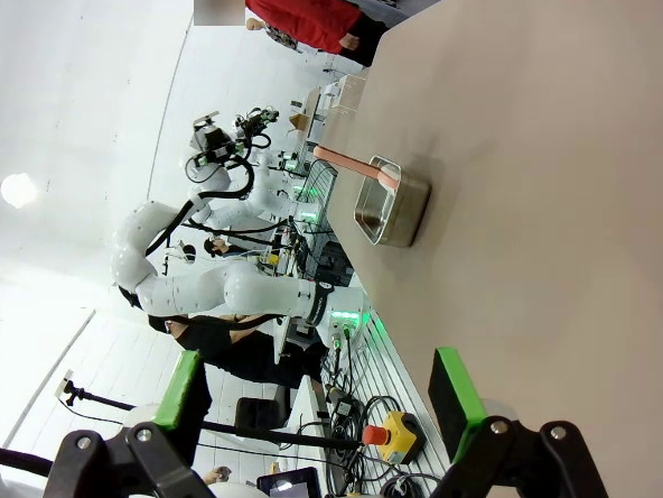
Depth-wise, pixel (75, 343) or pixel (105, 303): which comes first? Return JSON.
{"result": "pixel (75, 343)"}
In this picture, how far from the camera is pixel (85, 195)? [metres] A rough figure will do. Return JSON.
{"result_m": 4.1}
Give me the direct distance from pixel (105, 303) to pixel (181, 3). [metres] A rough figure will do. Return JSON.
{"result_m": 3.3}
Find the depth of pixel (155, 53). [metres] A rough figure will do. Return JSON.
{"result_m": 3.7}
